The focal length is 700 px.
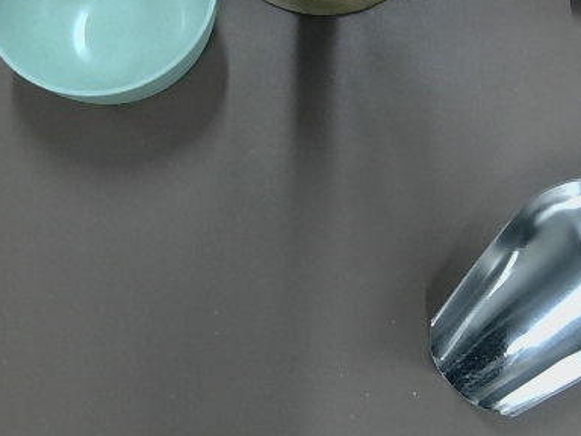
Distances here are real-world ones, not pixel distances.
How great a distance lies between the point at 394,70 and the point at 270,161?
0.10 metres

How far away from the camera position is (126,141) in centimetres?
44.9

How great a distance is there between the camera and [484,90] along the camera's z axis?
438 mm

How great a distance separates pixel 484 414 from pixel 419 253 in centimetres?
10.1

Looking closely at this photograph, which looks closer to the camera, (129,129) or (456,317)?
(456,317)

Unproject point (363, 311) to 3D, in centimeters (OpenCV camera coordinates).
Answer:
(4.4, 5.6, 41.4)

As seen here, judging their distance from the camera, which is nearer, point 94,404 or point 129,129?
point 94,404

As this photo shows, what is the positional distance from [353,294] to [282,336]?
49mm

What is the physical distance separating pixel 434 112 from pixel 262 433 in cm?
22.2

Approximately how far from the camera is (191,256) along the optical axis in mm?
430

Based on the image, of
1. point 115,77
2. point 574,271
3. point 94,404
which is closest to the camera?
point 574,271

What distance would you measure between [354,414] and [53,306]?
190mm

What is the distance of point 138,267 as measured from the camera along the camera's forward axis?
0.43m

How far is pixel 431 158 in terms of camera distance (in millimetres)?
431

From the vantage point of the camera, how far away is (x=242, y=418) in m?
0.41

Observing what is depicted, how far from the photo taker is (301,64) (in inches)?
17.77

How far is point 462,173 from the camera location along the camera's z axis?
16.82 inches

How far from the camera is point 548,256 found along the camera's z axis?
15.07 inches

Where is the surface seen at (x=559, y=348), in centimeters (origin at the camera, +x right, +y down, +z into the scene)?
(14.9, 7.3, 37.5)

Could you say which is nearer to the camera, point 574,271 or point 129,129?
point 574,271

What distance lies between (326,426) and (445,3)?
27.7 centimetres

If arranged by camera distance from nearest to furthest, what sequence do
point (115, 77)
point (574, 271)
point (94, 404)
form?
point (574, 271)
point (94, 404)
point (115, 77)

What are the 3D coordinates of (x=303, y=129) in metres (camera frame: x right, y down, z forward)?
(0.008, -0.055, 0.442)
